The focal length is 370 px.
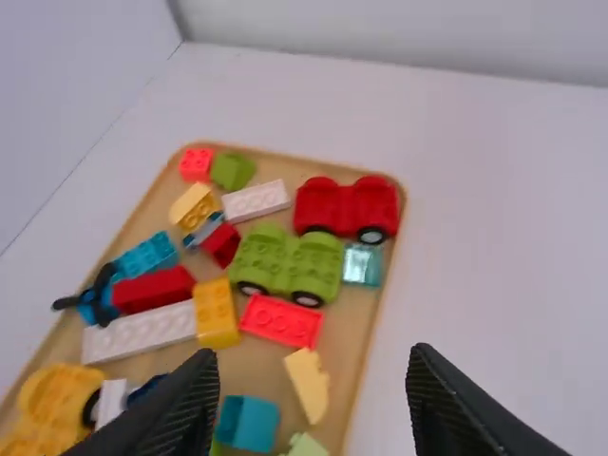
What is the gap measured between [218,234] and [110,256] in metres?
0.12

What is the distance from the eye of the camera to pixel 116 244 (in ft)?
1.22

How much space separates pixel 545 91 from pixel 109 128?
54.3cm

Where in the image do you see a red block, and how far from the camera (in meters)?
[283,320], 0.301 meters

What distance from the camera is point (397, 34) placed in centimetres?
47.9

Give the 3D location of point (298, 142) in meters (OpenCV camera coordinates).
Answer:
(-0.016, -0.104, 0.432)

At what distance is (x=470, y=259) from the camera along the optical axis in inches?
12.93

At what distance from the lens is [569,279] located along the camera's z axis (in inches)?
12.17

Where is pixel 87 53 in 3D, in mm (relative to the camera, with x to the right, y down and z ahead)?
(-259, -205, 423)

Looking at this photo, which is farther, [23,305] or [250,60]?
[250,60]

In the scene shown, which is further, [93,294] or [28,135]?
[28,135]

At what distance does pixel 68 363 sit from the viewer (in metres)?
0.31

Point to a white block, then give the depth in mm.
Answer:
(257, 201), 369 mm

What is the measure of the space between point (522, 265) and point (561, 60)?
286 millimetres

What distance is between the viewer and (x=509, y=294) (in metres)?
0.31

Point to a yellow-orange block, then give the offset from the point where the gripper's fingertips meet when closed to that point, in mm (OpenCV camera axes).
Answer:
(194, 206), offset (-114, -58, 262)

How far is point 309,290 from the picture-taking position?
0.989 ft

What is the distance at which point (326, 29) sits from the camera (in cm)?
50.7

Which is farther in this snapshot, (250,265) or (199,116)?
(199,116)

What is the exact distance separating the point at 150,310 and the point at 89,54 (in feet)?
1.04

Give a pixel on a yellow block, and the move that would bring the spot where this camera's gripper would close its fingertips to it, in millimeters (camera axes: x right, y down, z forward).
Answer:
(216, 312), offset (-79, 31, 208)
